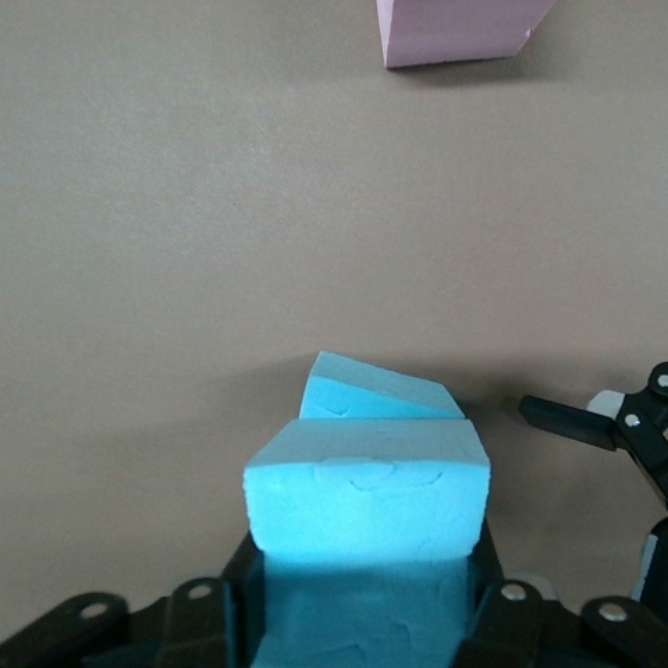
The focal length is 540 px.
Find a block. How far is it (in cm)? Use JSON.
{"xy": [436, 31], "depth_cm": 20.2}
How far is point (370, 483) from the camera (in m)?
0.14
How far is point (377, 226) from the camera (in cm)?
24.2
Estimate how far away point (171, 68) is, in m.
0.23
